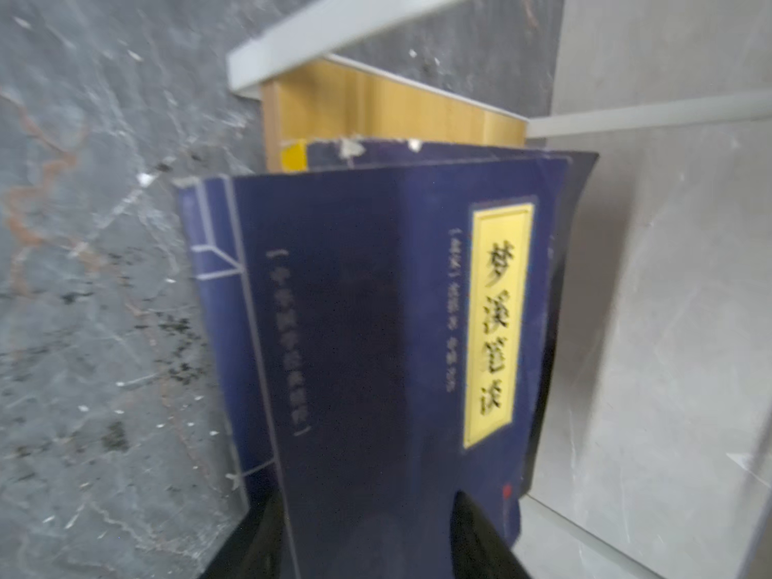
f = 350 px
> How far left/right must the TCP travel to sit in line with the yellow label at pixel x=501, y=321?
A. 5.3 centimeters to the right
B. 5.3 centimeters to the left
A. 5.3 centimeters to the right
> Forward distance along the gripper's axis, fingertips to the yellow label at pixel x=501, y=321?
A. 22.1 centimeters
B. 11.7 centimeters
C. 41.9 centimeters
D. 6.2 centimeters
D. 6.2 centimeters
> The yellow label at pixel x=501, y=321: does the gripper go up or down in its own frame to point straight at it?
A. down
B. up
B. up
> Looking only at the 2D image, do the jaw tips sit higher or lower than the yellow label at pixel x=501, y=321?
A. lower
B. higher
A. lower
